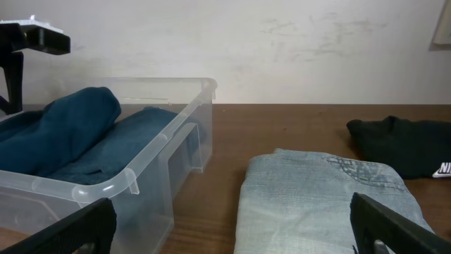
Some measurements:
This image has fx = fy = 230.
If this image were split down the middle into two tiles, which tile would lack the part of the container at (39, 200), right or left?
Answer:
right
Looking at this photo directly, which side of the picture is the container at (39, 200) on, right or left?
Answer:
left
Sorting detections by x descending, would the grey jeans at (301, 184) come after or before an object sitting exactly at the image centre?
Answer:
before
Facing the lens head-on, would the teal garment at (47, 136) be off to your left or right?
Answer:
right
